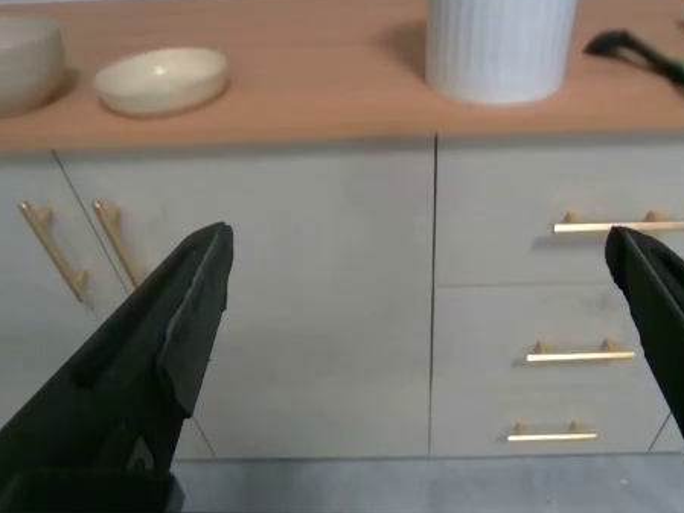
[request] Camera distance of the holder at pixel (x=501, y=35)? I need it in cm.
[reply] Roughly 41.0 centimetres.
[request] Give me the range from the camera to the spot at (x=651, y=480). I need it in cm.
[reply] Roughly 84.8 centimetres.
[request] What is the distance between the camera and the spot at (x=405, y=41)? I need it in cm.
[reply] Roughly 62.0 centimetres.
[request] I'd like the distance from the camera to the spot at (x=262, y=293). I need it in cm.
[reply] Roughly 62.6 centimetres.
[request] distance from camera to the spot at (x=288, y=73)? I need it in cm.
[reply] Roughly 55.9 centimetres.
